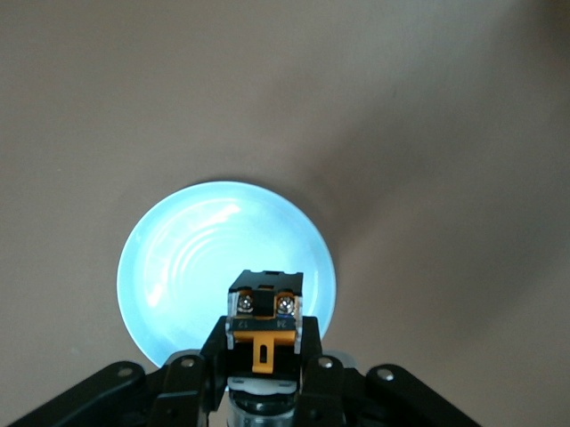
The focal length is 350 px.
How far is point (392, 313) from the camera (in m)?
0.321
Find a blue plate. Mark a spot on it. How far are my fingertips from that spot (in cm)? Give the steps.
Where the fingertips would meet: at (266, 347), depth ≈ 16.4 cm
Blue plate: at (215, 230), depth ≈ 29.8 cm
Forward = object depth − fingertip depth = 29.8 − 16.4 = 13.4 cm
Right of the fingertips ≈ -5.2 cm
Down from the fingertips ≈ -5.1 cm
Distance = √(forward² + right² + down²) = √(13.4² + (-5.2)² + (-5.1)²) = 15.3 cm
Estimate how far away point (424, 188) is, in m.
0.306
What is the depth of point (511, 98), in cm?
29.7
